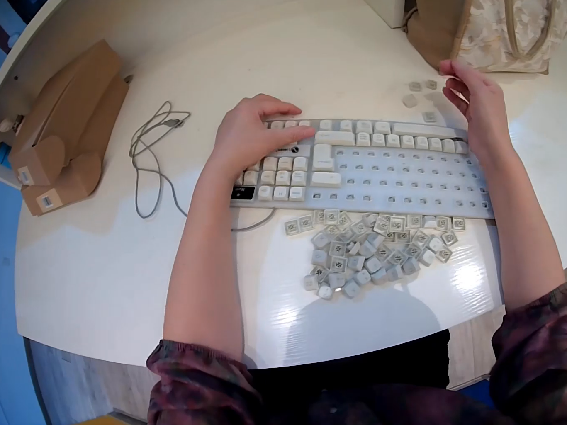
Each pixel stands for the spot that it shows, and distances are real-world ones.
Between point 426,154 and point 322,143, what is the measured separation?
0.430 feet

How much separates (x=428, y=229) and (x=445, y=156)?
0.322 feet

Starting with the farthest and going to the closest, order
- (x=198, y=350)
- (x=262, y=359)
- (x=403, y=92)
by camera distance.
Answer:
1. (x=403, y=92)
2. (x=262, y=359)
3. (x=198, y=350)

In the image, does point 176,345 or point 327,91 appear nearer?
point 176,345

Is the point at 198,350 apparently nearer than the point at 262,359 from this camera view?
Yes

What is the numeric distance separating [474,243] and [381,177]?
0.470ft

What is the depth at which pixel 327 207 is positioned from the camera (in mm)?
285

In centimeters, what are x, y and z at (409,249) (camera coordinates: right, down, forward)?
(13.9, 4.1, 25.6)

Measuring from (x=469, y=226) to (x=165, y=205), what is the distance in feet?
1.36

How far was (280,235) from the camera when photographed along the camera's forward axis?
11.88 inches

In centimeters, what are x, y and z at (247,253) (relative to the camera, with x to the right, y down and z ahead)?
(-4.4, 4.9, 30.4)

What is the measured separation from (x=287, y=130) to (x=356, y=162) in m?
0.09

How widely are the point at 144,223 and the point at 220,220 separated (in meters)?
0.17

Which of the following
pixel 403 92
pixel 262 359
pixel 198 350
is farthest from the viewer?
pixel 403 92

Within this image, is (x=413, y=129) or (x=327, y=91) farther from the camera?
(x=327, y=91)

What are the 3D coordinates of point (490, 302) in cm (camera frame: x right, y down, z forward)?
(24.6, 10.9, 21.7)

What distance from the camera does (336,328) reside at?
0.848ft

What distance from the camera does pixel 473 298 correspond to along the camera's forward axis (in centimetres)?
22.5

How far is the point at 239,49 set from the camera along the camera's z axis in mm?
399

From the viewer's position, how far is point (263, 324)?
0.907ft

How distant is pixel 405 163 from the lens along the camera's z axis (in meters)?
0.28

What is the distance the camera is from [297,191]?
0.947 feet

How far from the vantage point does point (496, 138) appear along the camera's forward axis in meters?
0.19
